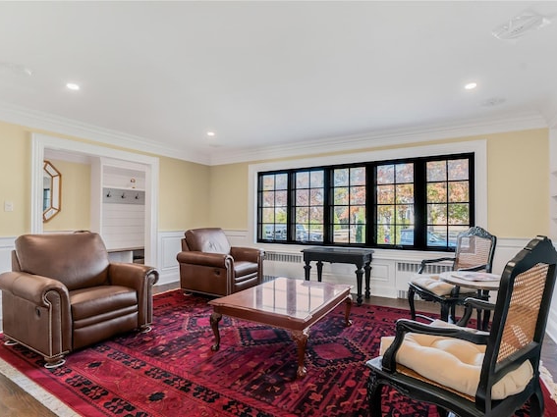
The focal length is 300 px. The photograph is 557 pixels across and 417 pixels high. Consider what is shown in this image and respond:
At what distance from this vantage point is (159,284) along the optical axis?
5.24 meters

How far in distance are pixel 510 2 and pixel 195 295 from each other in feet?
14.6

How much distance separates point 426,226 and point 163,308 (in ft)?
11.9

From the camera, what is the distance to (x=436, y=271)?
4.01 metres

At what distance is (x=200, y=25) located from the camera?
2023 millimetres

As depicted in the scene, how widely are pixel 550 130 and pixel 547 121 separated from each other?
12 centimetres

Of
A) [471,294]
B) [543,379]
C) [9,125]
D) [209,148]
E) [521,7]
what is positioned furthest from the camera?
[209,148]

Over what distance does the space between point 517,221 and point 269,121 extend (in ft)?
10.9

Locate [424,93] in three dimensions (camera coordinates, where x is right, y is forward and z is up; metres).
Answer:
(1.49, 3.05, 1.17)

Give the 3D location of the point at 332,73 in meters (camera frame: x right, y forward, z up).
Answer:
(0.48, 2.66, 1.19)

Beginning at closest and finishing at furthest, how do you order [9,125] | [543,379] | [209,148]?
[543,379]
[9,125]
[209,148]

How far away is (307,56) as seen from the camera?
2.39 meters

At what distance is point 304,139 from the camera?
4.96 meters

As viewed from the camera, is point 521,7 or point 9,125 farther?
point 9,125

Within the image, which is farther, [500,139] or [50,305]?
[500,139]

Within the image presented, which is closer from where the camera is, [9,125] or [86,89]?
[86,89]

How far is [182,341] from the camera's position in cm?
280

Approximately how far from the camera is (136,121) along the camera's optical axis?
4101mm

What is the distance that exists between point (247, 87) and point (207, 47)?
74 cm

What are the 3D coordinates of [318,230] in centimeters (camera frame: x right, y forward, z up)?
(68, 510, -36)

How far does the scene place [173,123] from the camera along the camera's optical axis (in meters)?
4.17

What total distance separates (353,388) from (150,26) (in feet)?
9.03

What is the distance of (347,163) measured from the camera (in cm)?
478
